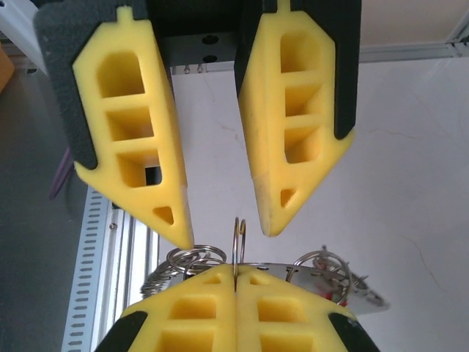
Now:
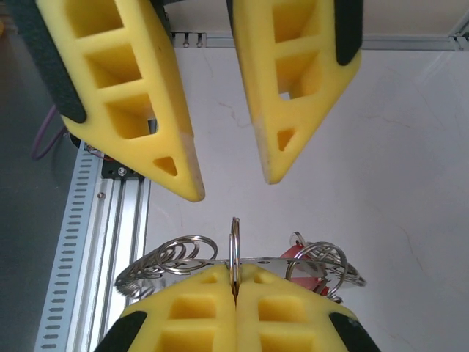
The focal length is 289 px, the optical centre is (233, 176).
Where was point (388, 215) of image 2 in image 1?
[397, 229]
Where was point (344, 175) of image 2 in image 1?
[350, 191]
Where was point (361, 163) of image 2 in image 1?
[366, 177]
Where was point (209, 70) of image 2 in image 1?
[211, 95]
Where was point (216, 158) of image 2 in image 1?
[222, 182]
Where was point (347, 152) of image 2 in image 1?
[352, 167]
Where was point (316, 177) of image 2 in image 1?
[323, 194]
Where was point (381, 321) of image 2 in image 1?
[397, 339]
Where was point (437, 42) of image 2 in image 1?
[435, 50]
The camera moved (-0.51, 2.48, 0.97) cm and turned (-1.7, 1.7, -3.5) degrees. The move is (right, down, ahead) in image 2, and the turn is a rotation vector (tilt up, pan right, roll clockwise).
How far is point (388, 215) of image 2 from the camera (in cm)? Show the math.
In image 1: (397, 229)
Lens distortion: small
With the camera's turn undone = (397, 229) rotated by (1.7, -1.7, 3.5) degrees = (382, 229)
Parallax in y = 229 - 215 = 14 px
Pixels from centre = 229 - 176 = 53 px
Depth = (focal length * move down - pixels from centre * move ahead) / parallax = (289 * 2.48 - 53 * 0.97) / 14 = (716.72 - 51.41) / 14 = 665.31 / 14 = 47.5 cm
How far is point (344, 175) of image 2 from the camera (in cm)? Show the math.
In image 1: (350, 191)
Lens distortion: small
With the camera's turn undone = (350, 191) rotated by (1.7, -1.7, 3.5) degrees = (339, 189)
Parallax in y = 189 - 175 = 14 px
Pixels from centre = 189 - 176 = 13 px
Depth = (focal length * move down - pixels from centre * move ahead) / parallax = (289 * 2.48 - 13 * 0.97) / 14 = (716.72 - 12.61) / 14 = 704.11 / 14 = 50.3 cm
